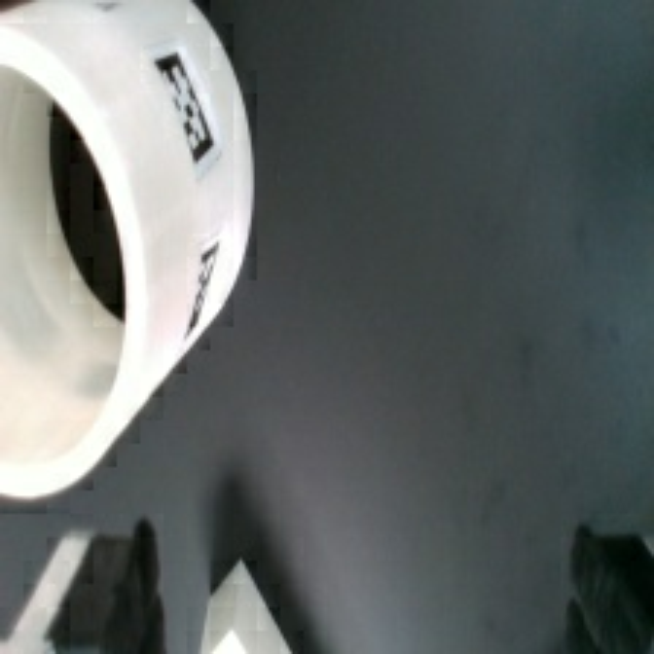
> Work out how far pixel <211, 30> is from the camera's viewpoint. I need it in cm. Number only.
18.4
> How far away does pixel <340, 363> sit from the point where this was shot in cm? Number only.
21.7
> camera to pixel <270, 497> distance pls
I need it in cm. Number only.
22.6
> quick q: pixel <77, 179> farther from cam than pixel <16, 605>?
no
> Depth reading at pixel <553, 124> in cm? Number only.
20.4
